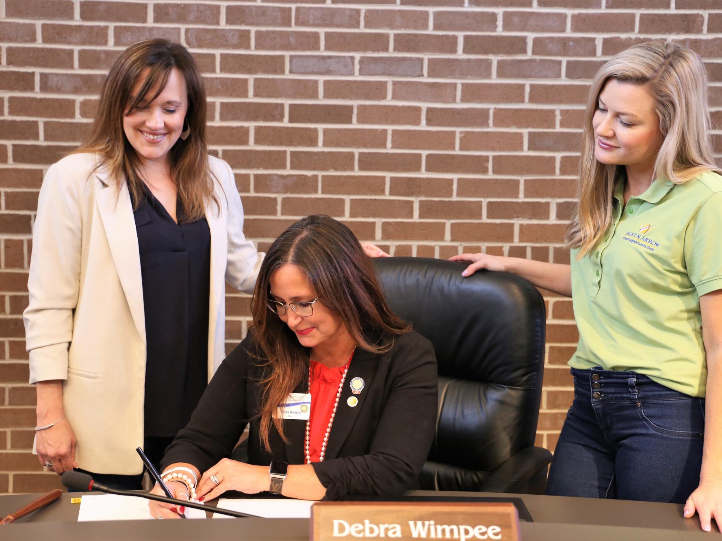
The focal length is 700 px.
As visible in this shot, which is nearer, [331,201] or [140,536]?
[140,536]

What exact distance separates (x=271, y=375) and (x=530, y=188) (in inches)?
58.9

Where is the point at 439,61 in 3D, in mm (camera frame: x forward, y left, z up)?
(2602, -290, 773)

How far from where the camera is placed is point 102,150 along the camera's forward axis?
6.10ft

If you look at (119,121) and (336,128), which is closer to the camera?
(119,121)

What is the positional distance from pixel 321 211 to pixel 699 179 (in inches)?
59.5

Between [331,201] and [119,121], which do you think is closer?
[119,121]

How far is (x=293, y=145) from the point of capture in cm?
264

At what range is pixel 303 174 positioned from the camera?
265 cm

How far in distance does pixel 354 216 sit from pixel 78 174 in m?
1.12

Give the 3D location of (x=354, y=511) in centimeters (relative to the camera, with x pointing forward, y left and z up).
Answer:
(103, 1, -35)

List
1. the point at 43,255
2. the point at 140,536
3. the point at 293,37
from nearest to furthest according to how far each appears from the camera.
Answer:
the point at 140,536 → the point at 43,255 → the point at 293,37

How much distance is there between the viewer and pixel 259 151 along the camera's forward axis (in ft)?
8.65

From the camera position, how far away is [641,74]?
146cm

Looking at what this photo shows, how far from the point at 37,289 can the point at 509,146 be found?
1.72 m

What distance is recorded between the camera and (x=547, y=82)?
2629 mm

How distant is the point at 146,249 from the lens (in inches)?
72.1

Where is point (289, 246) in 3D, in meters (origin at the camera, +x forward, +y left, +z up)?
(1.50, 0.15, 0.05)

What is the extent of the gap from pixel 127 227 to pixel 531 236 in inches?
60.8

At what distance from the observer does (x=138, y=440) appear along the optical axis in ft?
6.16

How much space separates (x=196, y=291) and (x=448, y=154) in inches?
46.6

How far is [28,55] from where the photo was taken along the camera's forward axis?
8.30 feet

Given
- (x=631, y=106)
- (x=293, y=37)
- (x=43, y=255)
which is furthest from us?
(x=293, y=37)
